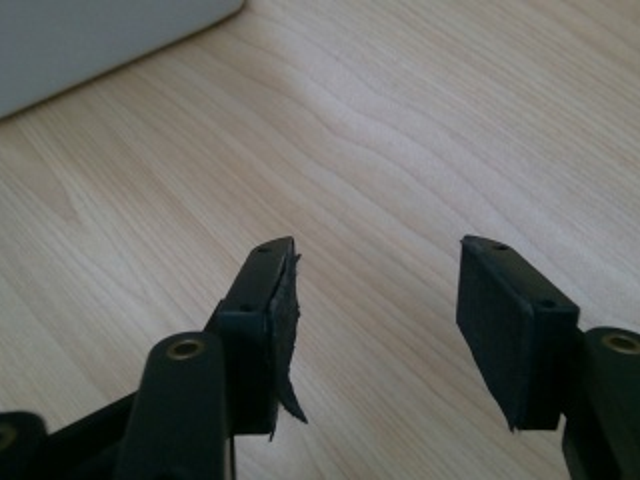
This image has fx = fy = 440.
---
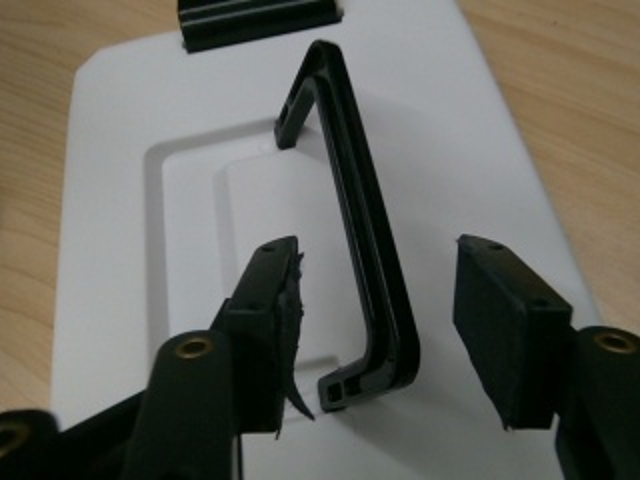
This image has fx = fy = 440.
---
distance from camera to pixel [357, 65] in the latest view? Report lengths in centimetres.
Around 18.1 centimetres.
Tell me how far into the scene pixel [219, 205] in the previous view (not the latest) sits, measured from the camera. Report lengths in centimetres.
About 18.9 centimetres.
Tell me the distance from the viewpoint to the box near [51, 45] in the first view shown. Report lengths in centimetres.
Around 18.1 centimetres.
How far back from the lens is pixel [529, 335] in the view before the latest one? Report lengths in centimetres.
Close to 6.9 centimetres.
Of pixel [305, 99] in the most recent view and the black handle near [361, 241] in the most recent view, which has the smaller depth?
The black handle near [361, 241] in the most recent view is in front.
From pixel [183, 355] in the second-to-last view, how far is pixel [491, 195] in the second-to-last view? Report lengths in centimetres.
About 14.5 centimetres, straight-line.
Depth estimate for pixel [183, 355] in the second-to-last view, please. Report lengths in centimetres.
It's about 6.8 centimetres away.
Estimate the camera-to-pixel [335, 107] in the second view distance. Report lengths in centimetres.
Approximately 10.3 centimetres.
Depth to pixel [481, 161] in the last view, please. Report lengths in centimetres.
Looks like 16.3 centimetres.
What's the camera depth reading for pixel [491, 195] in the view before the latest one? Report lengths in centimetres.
I'd say 17.5 centimetres.
